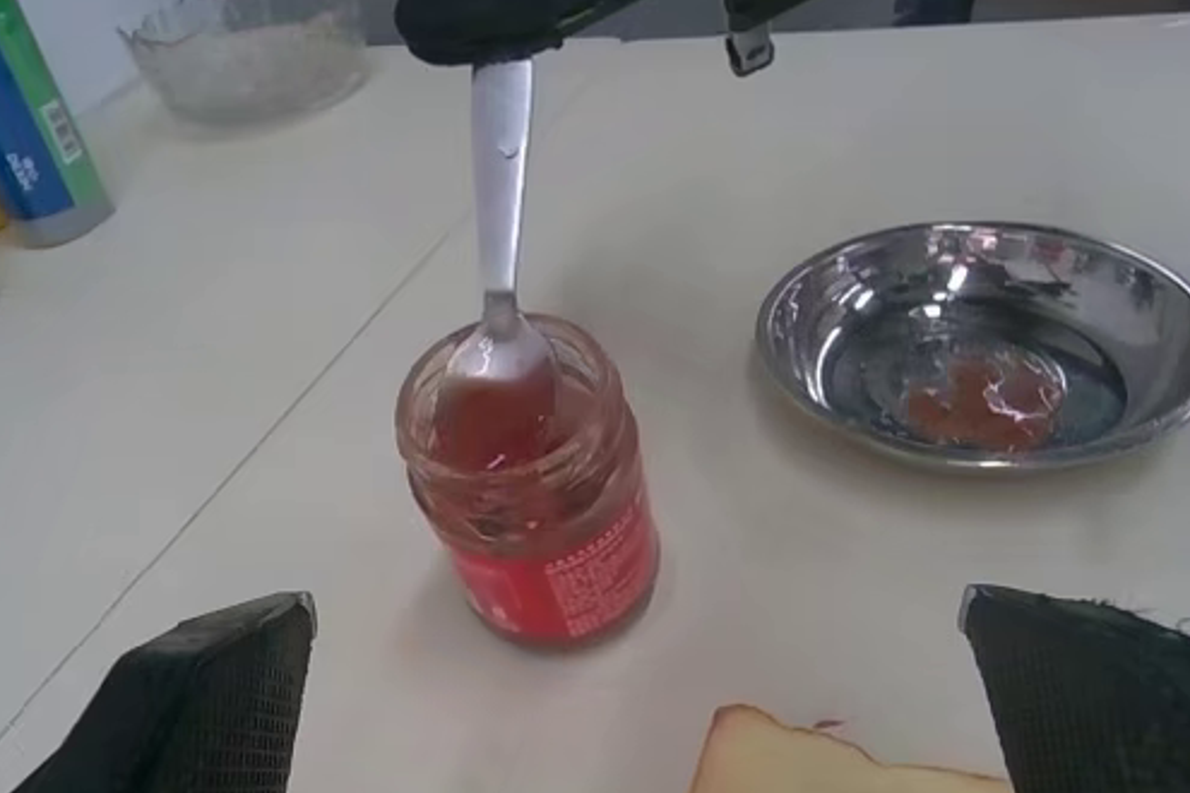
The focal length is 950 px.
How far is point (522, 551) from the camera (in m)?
0.236
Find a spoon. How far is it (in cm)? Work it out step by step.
Position in the image: (503, 195)
Opposite edges: (496, 63), (496, 467)
Size in pixels = 467 - 63 = 404 px
Actual size ≈ 9.2 cm
Distance from the camera = focal length * actual size / size in pixels = 950 * 9.2 / 404 = 21.6 cm
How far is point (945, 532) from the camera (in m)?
0.275
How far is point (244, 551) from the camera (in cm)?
31.3
